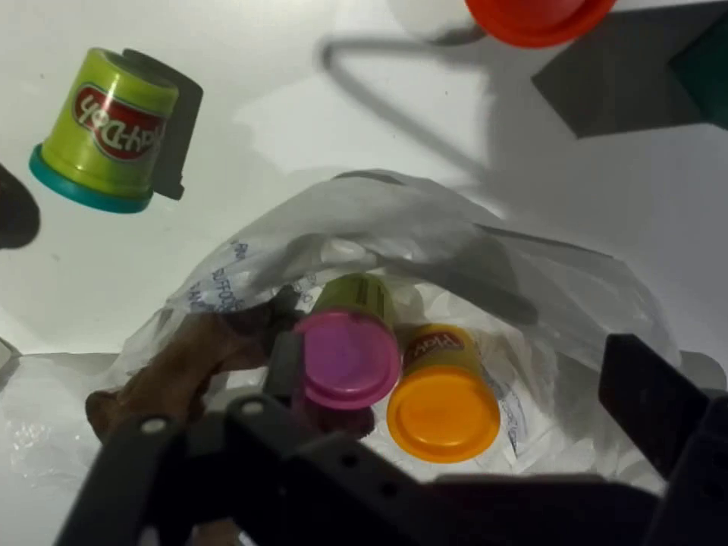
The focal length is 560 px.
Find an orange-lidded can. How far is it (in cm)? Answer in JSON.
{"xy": [444, 410], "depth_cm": 25.2}
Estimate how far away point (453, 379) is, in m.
0.242
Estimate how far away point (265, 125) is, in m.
0.254
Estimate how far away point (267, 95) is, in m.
0.248
